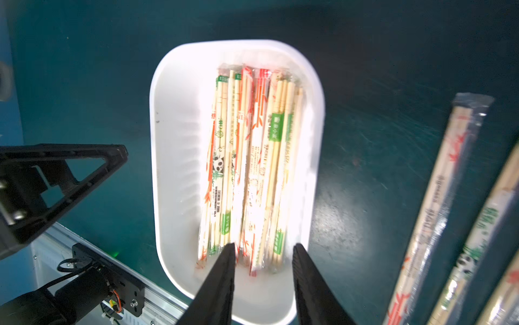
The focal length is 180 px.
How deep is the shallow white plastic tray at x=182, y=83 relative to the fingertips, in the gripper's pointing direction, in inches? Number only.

5.6

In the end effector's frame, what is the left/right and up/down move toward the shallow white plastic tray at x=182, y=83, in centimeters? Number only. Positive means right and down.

(-8.2, -6.6)

